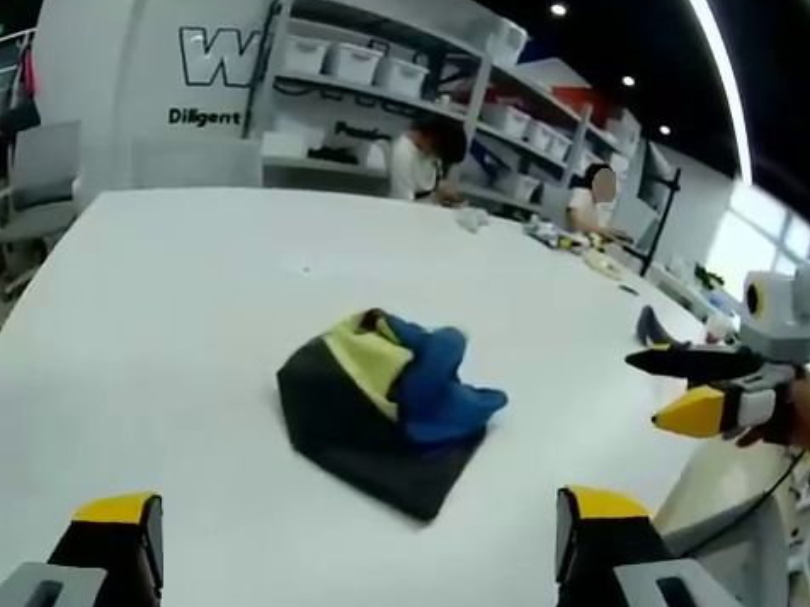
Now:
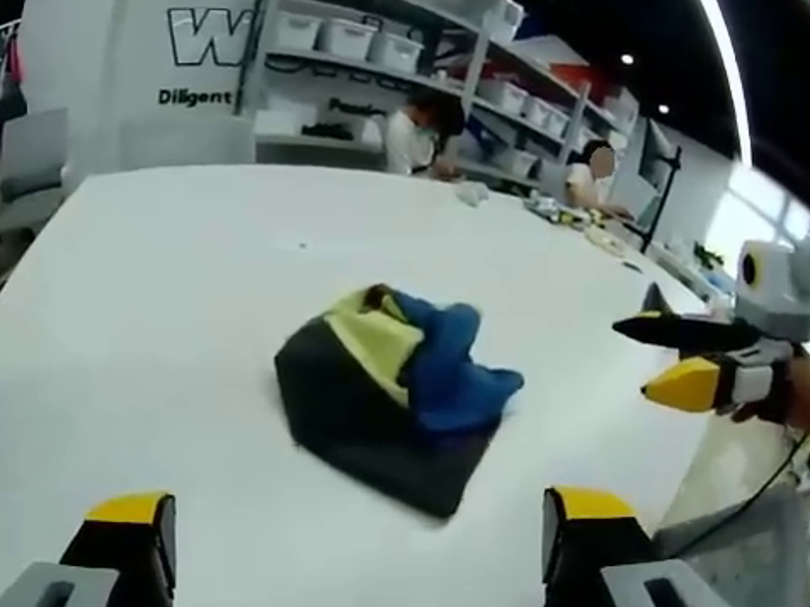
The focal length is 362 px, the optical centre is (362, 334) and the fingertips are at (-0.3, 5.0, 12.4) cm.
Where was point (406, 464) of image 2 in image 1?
[395, 472]
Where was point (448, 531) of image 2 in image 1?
[430, 534]
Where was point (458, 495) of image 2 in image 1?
[440, 501]
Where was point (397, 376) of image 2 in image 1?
[387, 392]
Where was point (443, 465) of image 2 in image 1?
[428, 473]
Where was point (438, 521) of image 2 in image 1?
[420, 524]
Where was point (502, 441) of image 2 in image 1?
[486, 452]
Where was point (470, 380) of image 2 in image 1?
[456, 397]
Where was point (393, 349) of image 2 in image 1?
[385, 367]
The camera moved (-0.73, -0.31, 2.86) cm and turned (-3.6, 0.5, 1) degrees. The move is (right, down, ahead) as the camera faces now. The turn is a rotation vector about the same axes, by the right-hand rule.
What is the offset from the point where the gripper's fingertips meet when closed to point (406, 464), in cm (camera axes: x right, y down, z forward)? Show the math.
Match in image 1: (395, 472)
Lens distortion: too large to triangulate
Depth by eye ~ 25.6 cm
Right of the camera ~ 3.3 cm
Down from the camera ~ 9.7 cm
From the fingertips = (right, down, depth) - fingertips = (3.3, 9.7, 25.6) - (-0.3, 5.0, 12.4) = (3.6, 4.7, 13.2) cm
Is that point where the fingertips would close? no
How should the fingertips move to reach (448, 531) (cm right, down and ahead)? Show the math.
Match in image 1: (430, 534)
Lens distortion: large, but it mostly cancels out here
Without the rotation = (430, 534) rotated by (3.6, -0.5, -1) degrees = (428, 504)
Shift in y = 504 - 531 = -27 px
Pixels from centre = 504 - 334 = 170 px
Depth = (focal length * move down - pixels from centre * move ahead) / shift = (362 * (-0.31) - 170 * 2.86) / (-27) = (-112.22 - 486.2) / (-27) = -598.42 / (-27) = 22.2 cm
Right of the camera ~ 6.0 cm
Down from the camera ~ 13.9 cm
From the fingertips = (right, down, depth) - fingertips = (6.0, 13.9, 22.2) - (-0.3, 5.0, 12.4) = (6.3, 8.9, 9.8) cm
Is that point where the fingertips would close? no
